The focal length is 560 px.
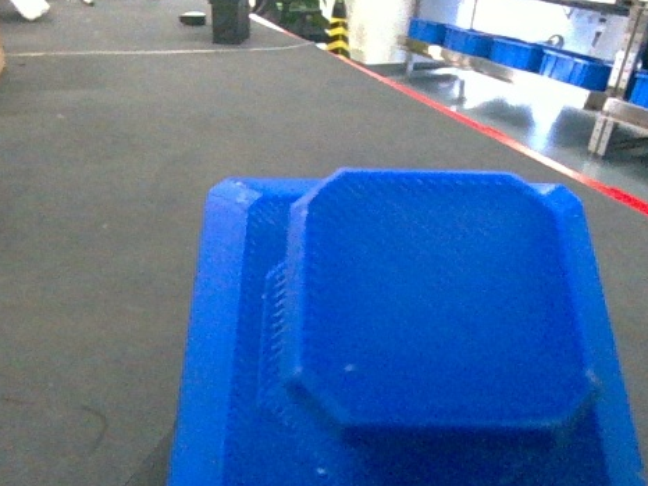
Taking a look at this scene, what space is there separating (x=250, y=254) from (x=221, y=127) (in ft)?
2.861

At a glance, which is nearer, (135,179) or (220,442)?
(220,442)

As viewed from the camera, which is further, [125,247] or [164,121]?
[164,121]

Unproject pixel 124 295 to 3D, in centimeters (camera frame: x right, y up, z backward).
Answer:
(-17.1, -4.5, -48.0)

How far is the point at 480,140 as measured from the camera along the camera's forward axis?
3.012ft

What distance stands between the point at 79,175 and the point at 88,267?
23.3cm

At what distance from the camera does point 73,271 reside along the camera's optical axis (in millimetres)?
510

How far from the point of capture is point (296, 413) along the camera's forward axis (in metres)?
0.062

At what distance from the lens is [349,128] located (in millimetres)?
935

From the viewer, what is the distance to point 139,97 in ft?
3.353

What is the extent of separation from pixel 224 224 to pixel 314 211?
0.043 ft

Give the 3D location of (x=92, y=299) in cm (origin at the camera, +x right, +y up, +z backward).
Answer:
(-19.6, -4.8, -47.3)

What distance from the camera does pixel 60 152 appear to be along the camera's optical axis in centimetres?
77.2

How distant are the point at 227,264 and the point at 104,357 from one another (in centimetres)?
38.0

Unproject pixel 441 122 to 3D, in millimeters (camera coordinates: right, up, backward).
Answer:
(203, 208, -987)

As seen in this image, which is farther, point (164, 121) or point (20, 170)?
point (164, 121)

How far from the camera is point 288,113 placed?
0.986m

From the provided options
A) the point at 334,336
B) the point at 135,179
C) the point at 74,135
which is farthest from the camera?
the point at 74,135

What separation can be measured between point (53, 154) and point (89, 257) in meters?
0.300

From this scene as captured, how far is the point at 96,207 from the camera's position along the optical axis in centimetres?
63.0

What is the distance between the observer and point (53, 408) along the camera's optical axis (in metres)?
0.361

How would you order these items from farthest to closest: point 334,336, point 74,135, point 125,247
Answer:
point 74,135 > point 125,247 > point 334,336
